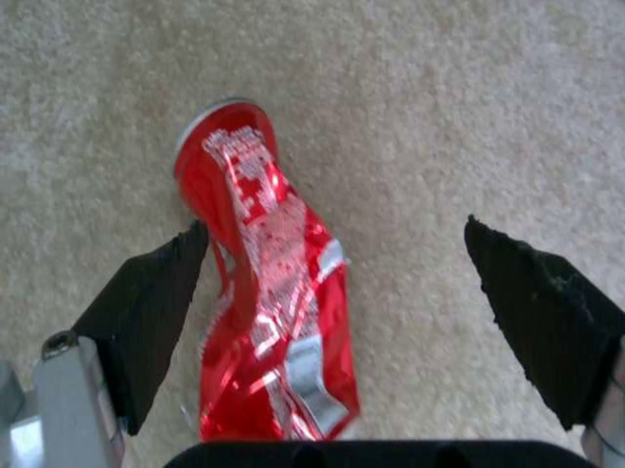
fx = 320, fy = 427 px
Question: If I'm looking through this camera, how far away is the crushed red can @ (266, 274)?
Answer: 127 millimeters from the camera.

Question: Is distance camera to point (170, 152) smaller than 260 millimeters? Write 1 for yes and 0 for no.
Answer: 1

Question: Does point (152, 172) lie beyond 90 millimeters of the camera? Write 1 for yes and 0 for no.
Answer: 1

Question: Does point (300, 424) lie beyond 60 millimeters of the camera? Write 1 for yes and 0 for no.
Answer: 1

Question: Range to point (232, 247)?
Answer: It's 133 millimeters away.

